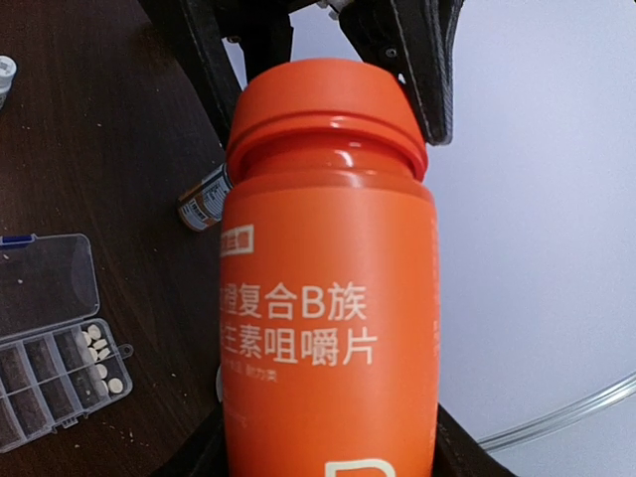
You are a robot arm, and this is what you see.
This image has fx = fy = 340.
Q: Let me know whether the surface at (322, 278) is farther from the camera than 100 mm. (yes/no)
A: no
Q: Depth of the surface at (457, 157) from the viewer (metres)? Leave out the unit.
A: 0.597
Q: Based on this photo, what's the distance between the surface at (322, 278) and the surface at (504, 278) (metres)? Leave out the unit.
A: 0.641
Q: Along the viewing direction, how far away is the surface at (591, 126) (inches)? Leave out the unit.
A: 19.3
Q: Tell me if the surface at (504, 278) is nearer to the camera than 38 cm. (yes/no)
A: no
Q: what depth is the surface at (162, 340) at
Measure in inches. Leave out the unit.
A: 11.2
